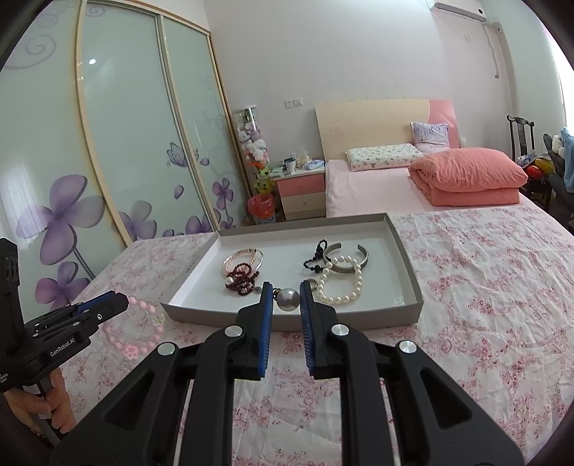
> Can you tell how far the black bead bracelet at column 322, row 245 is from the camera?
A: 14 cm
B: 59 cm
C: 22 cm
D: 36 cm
D
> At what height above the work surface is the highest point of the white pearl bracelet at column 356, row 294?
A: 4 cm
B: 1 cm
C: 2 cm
C
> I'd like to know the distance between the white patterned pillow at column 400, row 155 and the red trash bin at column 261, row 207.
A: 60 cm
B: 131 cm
B
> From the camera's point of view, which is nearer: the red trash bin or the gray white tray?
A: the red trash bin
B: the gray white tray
B
